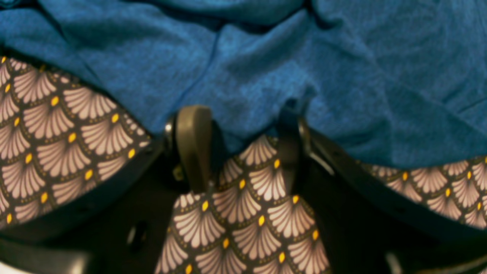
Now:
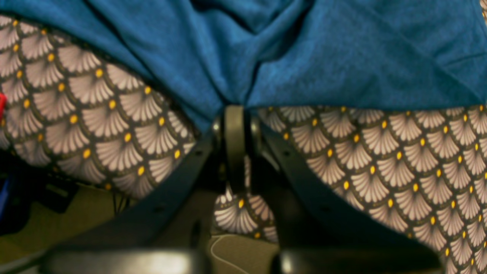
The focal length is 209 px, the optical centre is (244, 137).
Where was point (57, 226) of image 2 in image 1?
hidden
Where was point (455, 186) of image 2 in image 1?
hidden
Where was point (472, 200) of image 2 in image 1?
out of view
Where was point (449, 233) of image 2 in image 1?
out of view
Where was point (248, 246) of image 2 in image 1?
hidden
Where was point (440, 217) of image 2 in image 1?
out of view
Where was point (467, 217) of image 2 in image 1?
out of view
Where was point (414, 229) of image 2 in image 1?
out of view
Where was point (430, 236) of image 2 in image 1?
out of view
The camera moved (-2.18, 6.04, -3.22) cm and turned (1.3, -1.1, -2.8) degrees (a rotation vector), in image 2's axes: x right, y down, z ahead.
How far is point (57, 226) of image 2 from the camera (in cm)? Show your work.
Match in image 1: hidden, so can't triangulate
Depth ≈ 81.0 cm
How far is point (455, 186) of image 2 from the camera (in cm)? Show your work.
Match in image 1: hidden, so can't triangulate
Depth ≈ 17.7 cm
